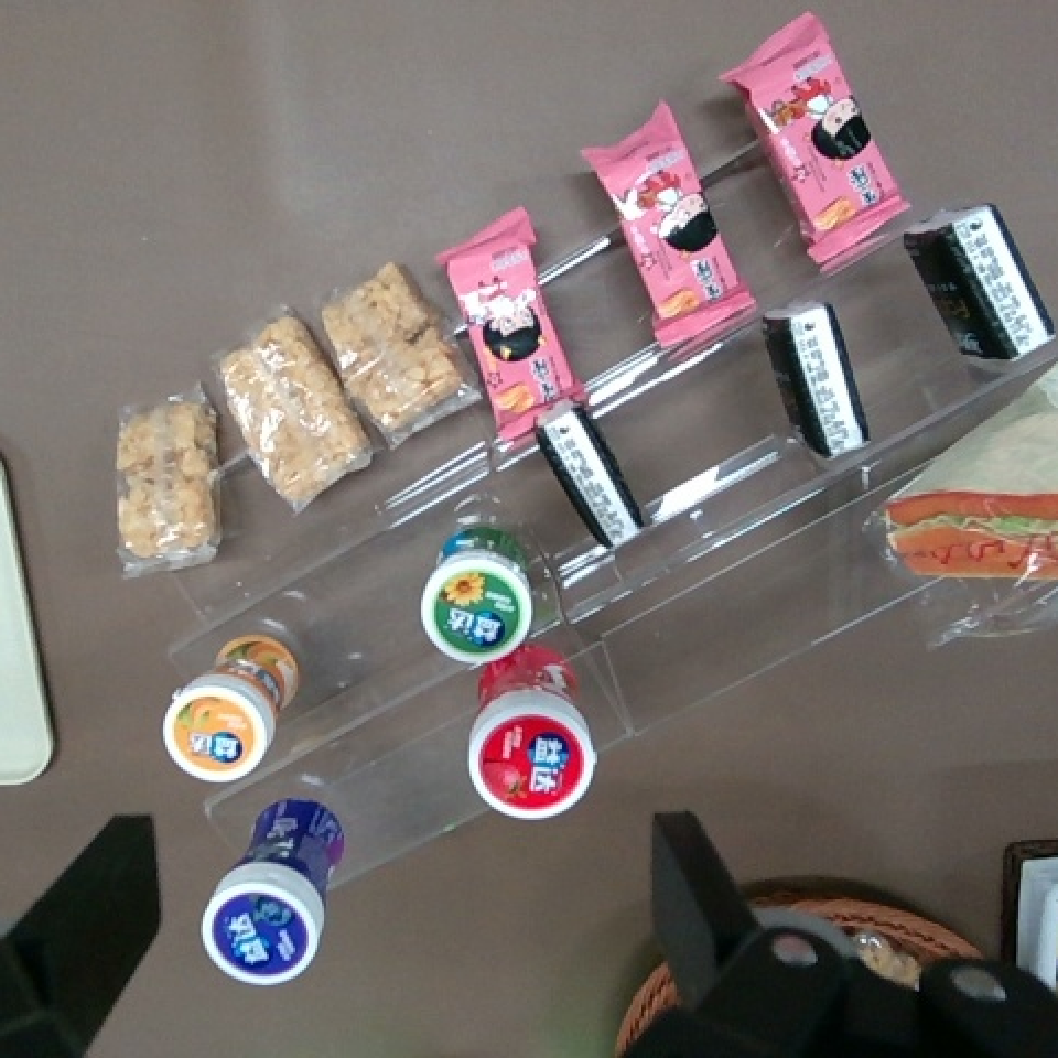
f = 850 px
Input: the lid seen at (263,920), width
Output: 5.4 centimeters
